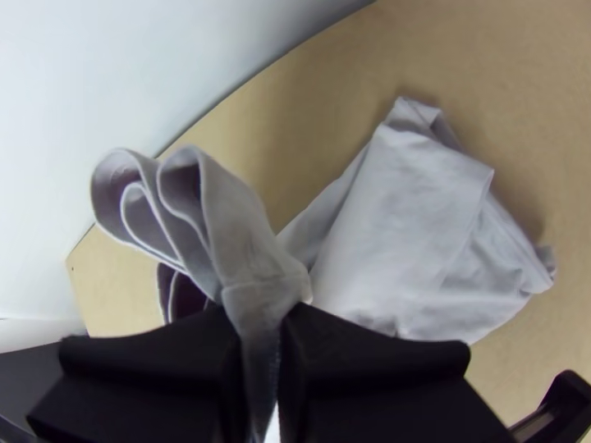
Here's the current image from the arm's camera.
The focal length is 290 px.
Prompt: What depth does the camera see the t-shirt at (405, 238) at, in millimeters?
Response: 215

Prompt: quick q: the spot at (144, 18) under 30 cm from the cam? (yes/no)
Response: yes

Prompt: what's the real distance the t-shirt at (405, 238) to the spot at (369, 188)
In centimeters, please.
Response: 4.9

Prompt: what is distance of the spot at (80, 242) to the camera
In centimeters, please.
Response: 37.4

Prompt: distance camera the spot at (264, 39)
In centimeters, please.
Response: 26.4

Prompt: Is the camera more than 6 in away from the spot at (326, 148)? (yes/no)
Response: yes

